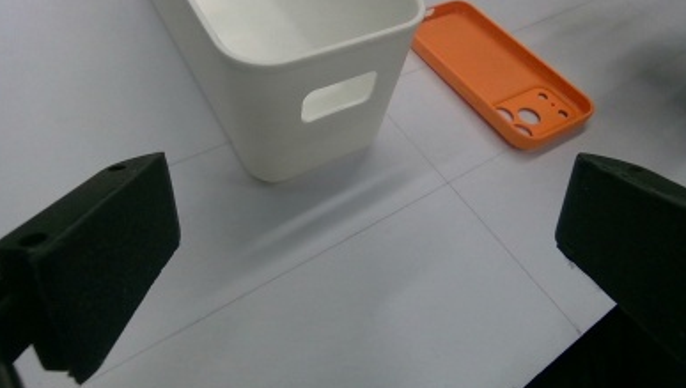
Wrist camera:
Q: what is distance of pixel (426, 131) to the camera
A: 26.2 centimetres.
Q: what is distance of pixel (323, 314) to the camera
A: 19.1 centimetres.
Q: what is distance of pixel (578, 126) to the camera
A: 27.9 centimetres.
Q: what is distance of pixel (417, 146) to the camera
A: 25.5 centimetres.
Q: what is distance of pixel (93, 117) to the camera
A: 24.0 centimetres.
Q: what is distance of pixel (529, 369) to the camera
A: 18.7 centimetres.
